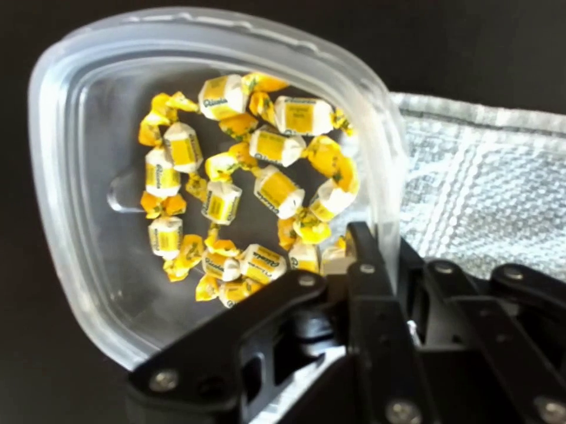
Tell me the distance between the spot at pixel <263, 123> and the spot at pixel <470, 202>.
A. 15 centimeters B. 11 centimeters
B. 11 centimeters
Tell me the distance from the camera to the spot at pixel <542, 111>.
A. 11 centimeters B. 19 centimeters
B. 19 centimeters
Report the point-to-point distance between the spot at pixel <355, 95> and the spot at pixel <298, 301>.
A. 5 centimeters B. 3 centimeters C. 13 centimeters D. 8 centimeters
D. 8 centimeters
